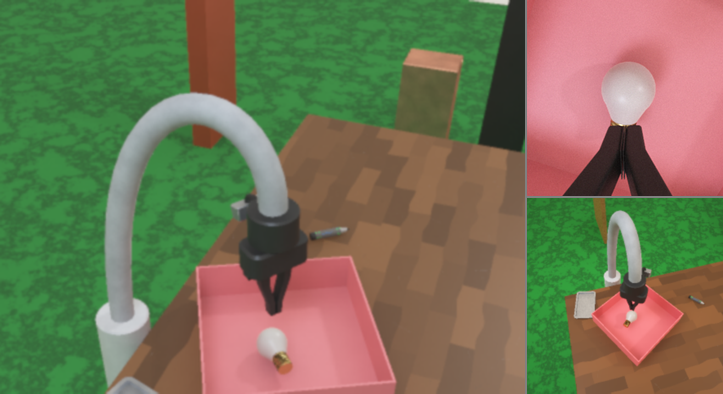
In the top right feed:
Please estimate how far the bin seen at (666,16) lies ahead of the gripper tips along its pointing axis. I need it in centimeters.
10.2 cm.
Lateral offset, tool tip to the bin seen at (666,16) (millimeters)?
Right 36 mm.
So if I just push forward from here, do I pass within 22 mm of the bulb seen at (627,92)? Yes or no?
Yes.
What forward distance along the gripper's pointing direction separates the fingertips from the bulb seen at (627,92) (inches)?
2.0 in.
